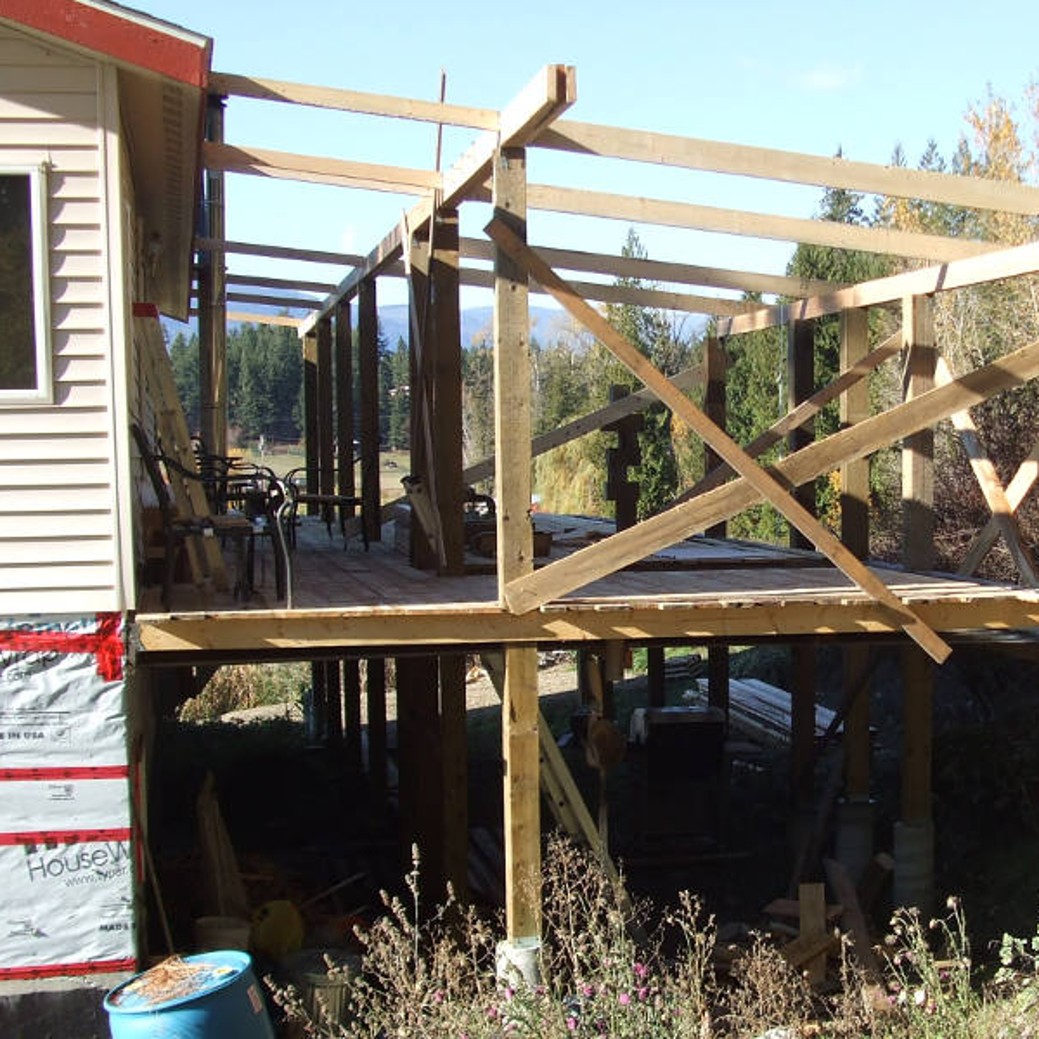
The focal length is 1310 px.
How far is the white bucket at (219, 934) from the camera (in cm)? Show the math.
Opposite edges: (193, 934), (251, 933)
Actual size ≈ 32.1 cm
Apparent size = √((251 - 193)² + (934 - 933)²) = 58 px
Distance = focal length · actual size / apparent size = 1310 · 32.1 / 58 = 725.0 cm
